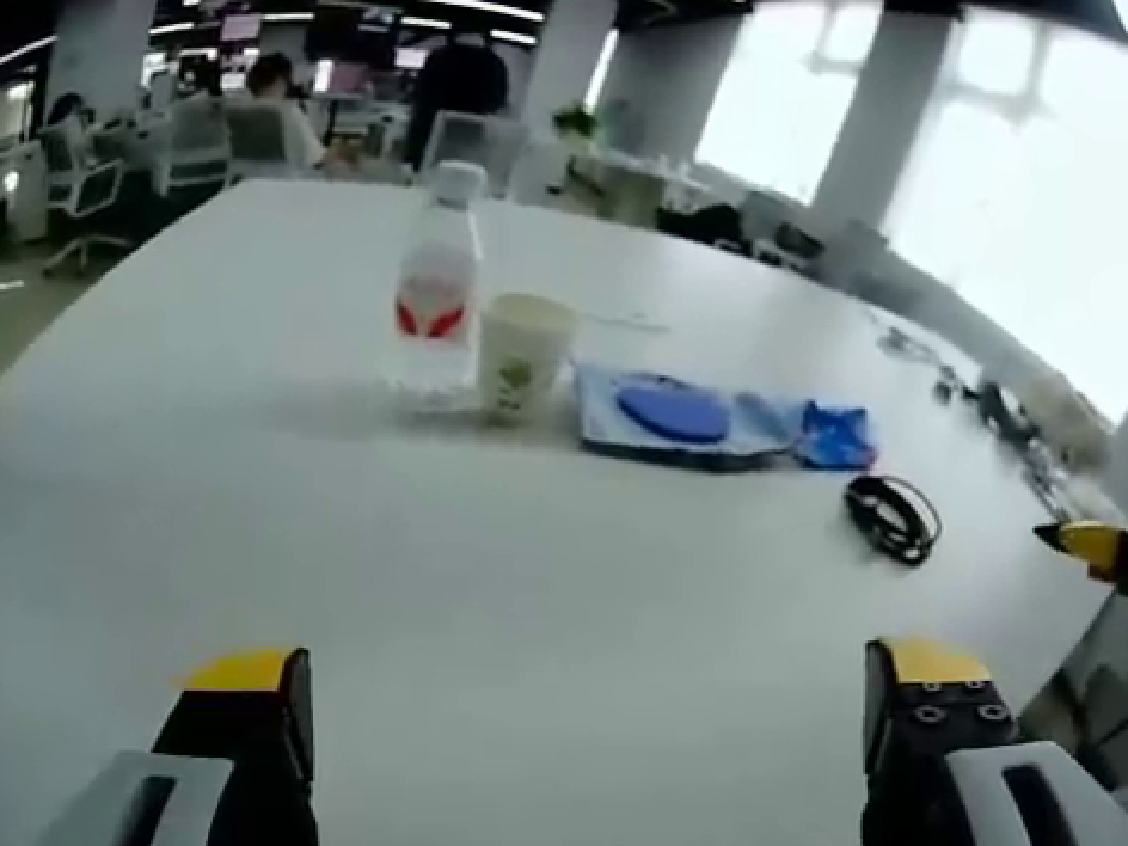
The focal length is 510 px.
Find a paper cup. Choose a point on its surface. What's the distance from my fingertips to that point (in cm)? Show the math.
Where the fingertips would meet: pixel (564, 631), depth: about 12.4 cm
Paper cup: pixel (526, 330), depth: about 33.2 cm
Forward = object depth - fingertip depth = 33.2 - 12.4 = 20.8 cm
Right of the fingertips: about -2.9 cm
Down from the fingertips: about -12.0 cm
Distance = sqrt(forward^2 + right^2 + down^2) = sqrt(20.8^2 + (-2.9)^2 + (-12.0)^2) = 24.2 cm
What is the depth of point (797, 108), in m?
2.881
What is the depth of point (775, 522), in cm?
37.2
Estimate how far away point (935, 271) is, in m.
2.056
